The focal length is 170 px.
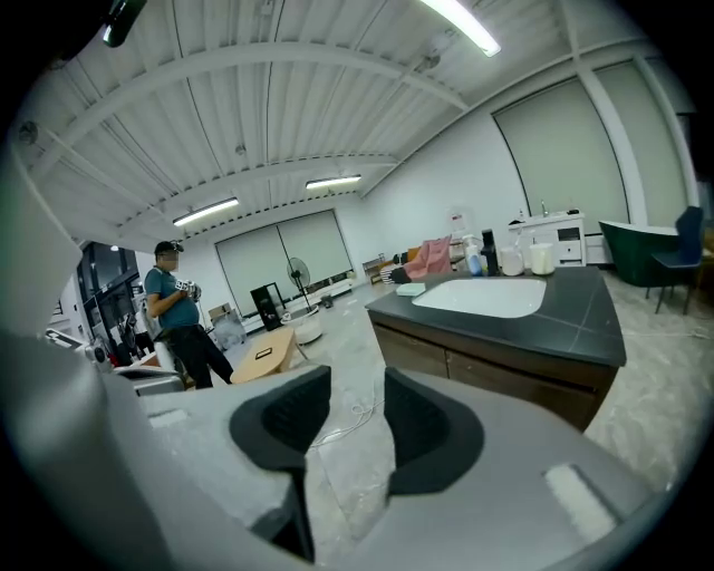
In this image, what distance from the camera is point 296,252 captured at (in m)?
4.440

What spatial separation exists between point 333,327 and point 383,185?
3.835 meters

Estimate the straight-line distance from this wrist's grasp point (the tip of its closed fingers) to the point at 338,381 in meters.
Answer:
1.537

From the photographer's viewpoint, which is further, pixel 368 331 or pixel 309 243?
pixel 309 243

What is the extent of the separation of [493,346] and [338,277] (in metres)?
4.836

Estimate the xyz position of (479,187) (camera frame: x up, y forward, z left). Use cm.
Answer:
(167.1, 225.4, -202.5)

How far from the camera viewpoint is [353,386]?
4.218 feet

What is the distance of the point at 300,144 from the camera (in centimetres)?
200.8

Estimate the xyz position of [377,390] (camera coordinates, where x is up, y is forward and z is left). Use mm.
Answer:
(-800, 1161, -138)

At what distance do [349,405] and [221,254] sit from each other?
4585mm

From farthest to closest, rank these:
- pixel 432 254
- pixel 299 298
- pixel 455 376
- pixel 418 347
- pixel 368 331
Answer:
pixel 299 298
pixel 432 254
pixel 368 331
pixel 418 347
pixel 455 376

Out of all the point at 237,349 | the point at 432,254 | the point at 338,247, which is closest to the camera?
the point at 432,254

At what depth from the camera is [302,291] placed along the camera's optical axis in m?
4.079

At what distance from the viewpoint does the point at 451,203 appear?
2807 millimetres

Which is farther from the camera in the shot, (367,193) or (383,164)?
(367,193)

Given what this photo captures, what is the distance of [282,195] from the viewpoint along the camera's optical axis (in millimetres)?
3451

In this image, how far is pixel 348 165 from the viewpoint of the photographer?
280.4 cm

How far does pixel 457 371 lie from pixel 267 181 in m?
3.714

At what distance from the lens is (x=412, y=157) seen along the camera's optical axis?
3072 mm

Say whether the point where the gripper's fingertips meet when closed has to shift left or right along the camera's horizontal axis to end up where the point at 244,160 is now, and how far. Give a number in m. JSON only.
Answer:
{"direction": "left", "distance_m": 1.652}

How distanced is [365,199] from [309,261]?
2.633 metres

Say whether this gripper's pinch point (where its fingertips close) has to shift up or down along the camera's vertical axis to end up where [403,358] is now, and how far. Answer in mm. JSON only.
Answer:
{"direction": "down", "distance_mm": 236}

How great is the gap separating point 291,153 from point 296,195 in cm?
170.2

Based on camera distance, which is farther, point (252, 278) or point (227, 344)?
point (252, 278)

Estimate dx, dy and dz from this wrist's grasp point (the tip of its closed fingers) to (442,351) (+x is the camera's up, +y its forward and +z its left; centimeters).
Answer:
(-13.3, 32.4, -24.1)

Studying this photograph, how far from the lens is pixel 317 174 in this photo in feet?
10.233

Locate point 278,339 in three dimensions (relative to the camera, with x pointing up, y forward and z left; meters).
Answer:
(-0.546, 1.582, 0.831)
